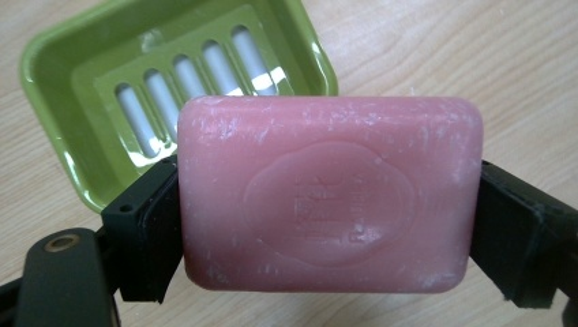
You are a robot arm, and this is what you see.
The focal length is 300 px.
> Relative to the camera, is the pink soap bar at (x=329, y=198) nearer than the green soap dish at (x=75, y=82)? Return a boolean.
true
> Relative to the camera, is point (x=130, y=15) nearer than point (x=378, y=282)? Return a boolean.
false
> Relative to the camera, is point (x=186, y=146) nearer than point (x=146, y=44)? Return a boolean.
true
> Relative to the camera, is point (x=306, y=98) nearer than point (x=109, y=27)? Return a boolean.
true
